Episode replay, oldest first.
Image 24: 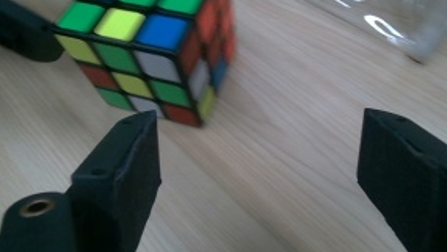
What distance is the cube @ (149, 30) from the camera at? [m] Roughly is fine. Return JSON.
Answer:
{"value_m": 0.13}
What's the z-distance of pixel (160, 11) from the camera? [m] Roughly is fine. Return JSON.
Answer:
{"value_m": 0.13}
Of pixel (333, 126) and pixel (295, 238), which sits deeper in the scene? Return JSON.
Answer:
{"value": "pixel (333, 126)"}
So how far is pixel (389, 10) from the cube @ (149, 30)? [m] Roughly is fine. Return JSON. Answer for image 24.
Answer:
{"value_m": 0.14}
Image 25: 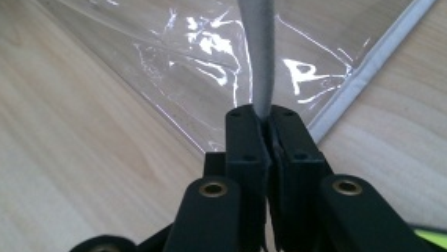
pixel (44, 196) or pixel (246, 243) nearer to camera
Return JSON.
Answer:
{"value": "pixel (246, 243)"}
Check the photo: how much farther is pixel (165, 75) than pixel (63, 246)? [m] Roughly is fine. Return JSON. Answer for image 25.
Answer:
{"value_m": 0.04}
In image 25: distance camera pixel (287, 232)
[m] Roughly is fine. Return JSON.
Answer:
{"value_m": 0.08}
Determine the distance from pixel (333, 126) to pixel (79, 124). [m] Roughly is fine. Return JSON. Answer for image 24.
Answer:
{"value_m": 0.13}
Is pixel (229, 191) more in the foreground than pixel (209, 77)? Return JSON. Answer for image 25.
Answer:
{"value": true}
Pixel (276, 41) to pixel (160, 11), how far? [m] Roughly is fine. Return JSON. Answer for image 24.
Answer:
{"value_m": 0.08}
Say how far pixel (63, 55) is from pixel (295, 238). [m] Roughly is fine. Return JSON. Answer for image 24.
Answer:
{"value_m": 0.17}
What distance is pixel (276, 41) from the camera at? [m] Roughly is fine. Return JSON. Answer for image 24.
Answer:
{"value_m": 0.19}
